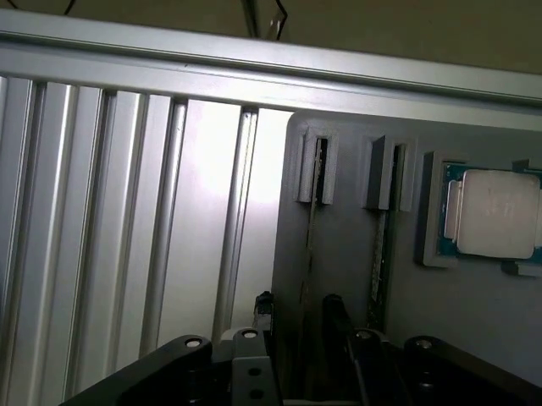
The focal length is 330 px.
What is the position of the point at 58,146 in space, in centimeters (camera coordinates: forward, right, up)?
(18.1, -11.6, 3.3)

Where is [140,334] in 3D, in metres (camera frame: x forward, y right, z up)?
(0.181, -0.071, -0.070)

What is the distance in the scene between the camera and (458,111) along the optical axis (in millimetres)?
178

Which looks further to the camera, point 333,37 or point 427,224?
point 333,37

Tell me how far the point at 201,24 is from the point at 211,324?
1.07 m

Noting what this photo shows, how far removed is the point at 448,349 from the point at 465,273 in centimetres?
8.8

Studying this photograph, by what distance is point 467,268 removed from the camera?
170mm

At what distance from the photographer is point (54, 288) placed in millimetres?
182

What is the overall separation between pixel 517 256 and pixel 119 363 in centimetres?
21.1

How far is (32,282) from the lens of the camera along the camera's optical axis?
181 mm

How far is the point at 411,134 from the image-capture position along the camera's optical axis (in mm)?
169

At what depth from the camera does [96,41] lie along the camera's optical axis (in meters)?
0.18

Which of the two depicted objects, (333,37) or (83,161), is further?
(333,37)

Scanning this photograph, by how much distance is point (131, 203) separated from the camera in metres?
0.18

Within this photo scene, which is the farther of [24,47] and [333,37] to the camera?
[333,37]

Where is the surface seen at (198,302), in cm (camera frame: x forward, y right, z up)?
(18.1, -3.9, -5.2)

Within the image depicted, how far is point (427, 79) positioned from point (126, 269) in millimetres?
193

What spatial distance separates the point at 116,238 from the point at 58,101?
8.1cm

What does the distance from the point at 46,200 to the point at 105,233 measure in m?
0.04

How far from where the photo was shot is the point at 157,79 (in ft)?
0.59

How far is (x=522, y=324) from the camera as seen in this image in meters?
0.17
